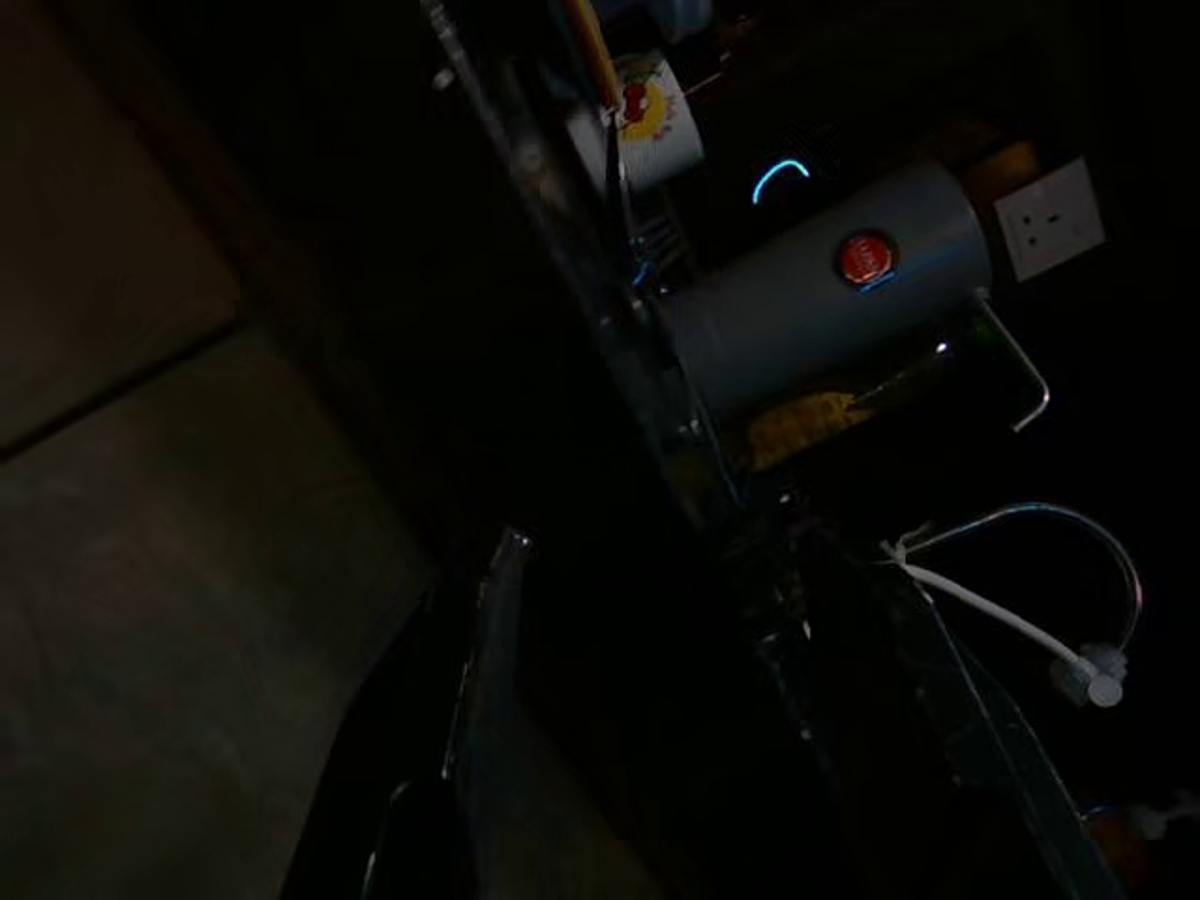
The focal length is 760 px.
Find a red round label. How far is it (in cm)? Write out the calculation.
Pixel: (865, 257)
Edge pixels: (839, 259), (893, 259)
Size in the image = 893 − 839 = 54 px
True size ≈ 4.3 cm
Distance from the camera = focal length × true size ÷ size in the image = 760 × 4.3 ÷ 54 = 60.5 cm
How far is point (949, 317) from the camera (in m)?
0.65
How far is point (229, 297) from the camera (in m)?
0.18
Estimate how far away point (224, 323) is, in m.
0.18
